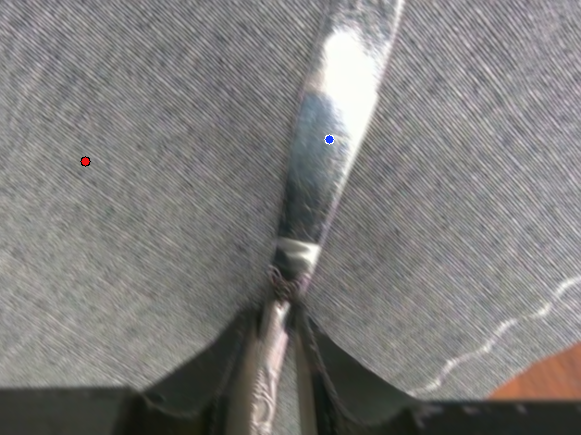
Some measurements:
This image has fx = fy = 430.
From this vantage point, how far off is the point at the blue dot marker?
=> ~0.118 metres
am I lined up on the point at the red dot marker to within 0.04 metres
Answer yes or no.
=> No
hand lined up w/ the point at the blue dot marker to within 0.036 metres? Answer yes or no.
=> No
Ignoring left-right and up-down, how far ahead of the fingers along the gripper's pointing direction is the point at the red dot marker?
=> ~0.018 metres
